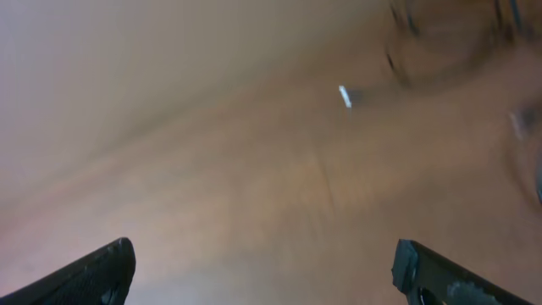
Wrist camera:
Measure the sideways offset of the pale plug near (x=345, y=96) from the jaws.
Right 10.8 cm.
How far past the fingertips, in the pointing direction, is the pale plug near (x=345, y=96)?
Approximately 32.1 cm.
